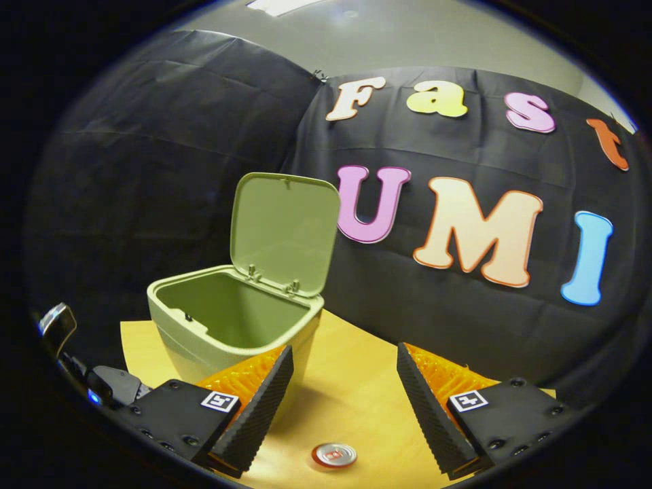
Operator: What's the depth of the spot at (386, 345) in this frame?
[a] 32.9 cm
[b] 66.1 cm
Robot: b
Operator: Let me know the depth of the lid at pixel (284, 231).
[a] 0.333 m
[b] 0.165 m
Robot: a
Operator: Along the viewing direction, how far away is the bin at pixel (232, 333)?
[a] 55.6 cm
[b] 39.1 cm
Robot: b
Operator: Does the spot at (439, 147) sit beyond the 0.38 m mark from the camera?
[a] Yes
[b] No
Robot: a
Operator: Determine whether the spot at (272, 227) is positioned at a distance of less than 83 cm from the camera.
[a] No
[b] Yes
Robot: b
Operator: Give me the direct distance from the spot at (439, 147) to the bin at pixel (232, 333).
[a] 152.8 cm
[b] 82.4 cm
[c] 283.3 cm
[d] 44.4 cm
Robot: b
